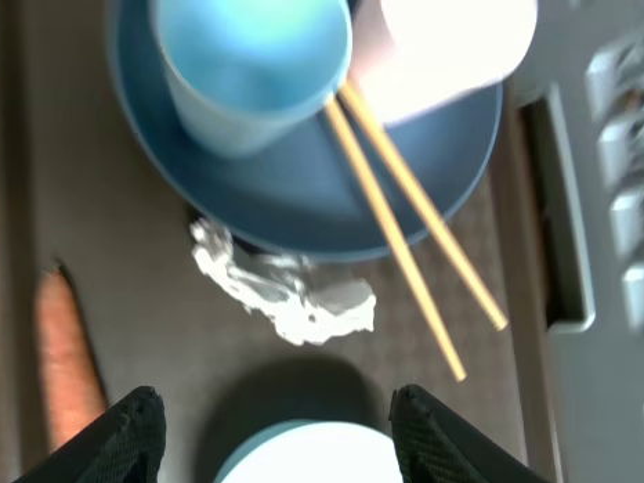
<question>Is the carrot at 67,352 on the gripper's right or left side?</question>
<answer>Left.</answer>
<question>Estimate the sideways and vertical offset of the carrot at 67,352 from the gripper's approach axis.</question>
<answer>Left 3.6 inches, then down 2.3 inches.</answer>
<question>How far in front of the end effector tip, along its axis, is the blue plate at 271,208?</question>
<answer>~6.3 inches.</answer>
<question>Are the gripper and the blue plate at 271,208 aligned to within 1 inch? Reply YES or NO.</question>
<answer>YES.</answer>
